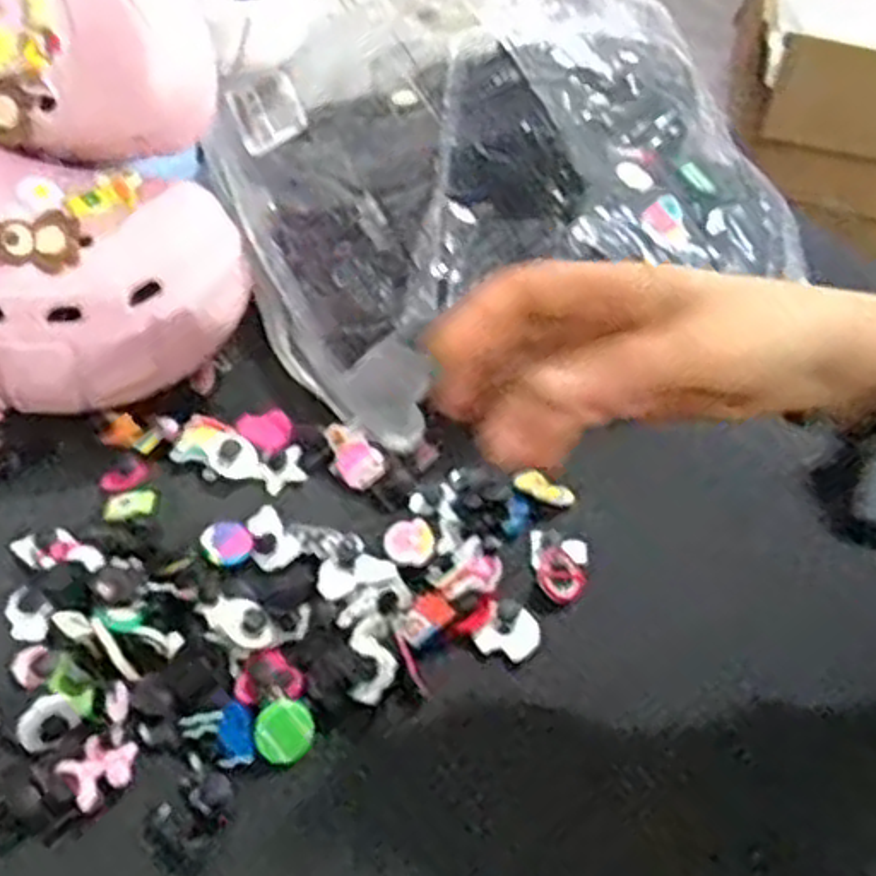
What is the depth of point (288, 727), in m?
0.43
